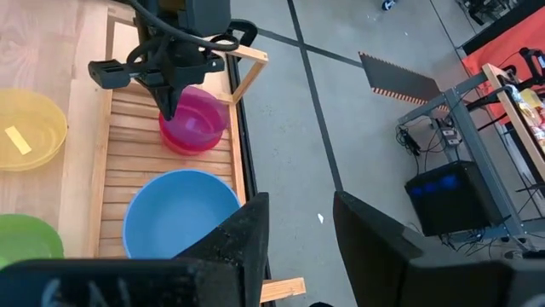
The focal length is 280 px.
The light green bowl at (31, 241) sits 0.431 m from the gripper's fingertips.
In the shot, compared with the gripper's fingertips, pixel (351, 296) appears lower.
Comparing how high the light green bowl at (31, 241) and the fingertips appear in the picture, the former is lower.
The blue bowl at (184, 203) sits 0.338 m from the gripper's fingertips.
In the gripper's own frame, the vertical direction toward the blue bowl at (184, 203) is down.
